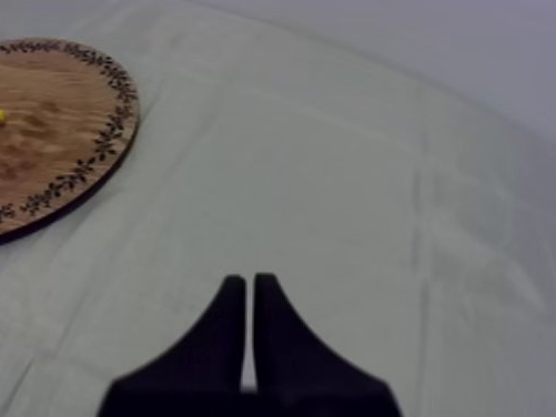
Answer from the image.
I need to know which is nearer the camera, pixel column 539, row 69 or pixel column 322, row 237.
=> Pixel column 322, row 237.
I need to know which is nearer the camera, pixel column 518, row 395 or pixel column 51, row 102.
=> Pixel column 518, row 395.
I want to know how far pixel column 218, row 214 is from the camera. No need to be exact. Spell it out.
=> Thirty-five centimetres.
Judging from the image, how far is pixel column 105, row 142 from pixel column 322, row 237? No need to be exact. Spell it out.
=> Twenty-one centimetres.
Pixel column 310, row 282: more than 40 centimetres from the lens or not? Answer yes or no.
=> No.
Depth to pixel column 105, row 142, please. No need to be exact. Spell it out.
=> Thirty-six centimetres.
